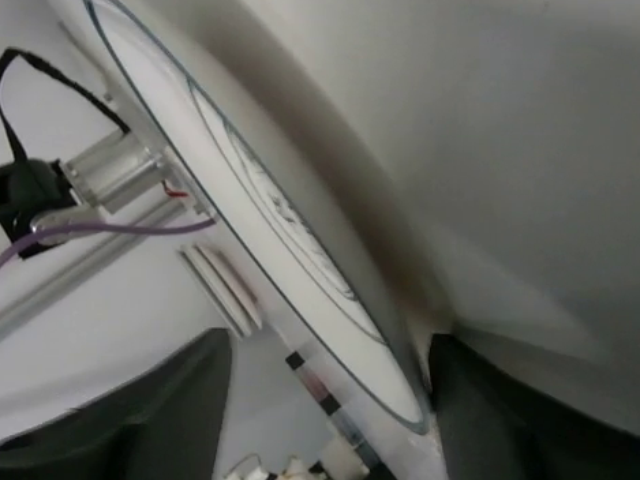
Question: Measure the point at (124,360) to the point at (34,326), straight line. (Unit: mm) Leave out the unit.
Answer: 176

Question: Measure the point at (107,274) to the point at (621,434), straight line. (Unit: mm) Leave out the unit.
Answer: 960

Question: Measure the point at (182,394) to the point at (52,348), straight line. (Unit: mm) Leave out the unit.
Answer: 984

Question: I need to know which is nearer the camera, the point at (107,274) or the point at (621,434).
Answer: point at (621,434)

Question: Which object lies further away from the lens, the point at (182,394) or the point at (52,348)?
Answer: point at (52,348)

Question: By how much does the camera's distance to the point at (34,326) exceed its distance to the point at (34,467)? (Unit: mm) Leave out the unit.
Answer: 876

Question: Quick one: depth of the point at (124,360)? (Unit: mm) Leave out the unit.
Answer: 1034

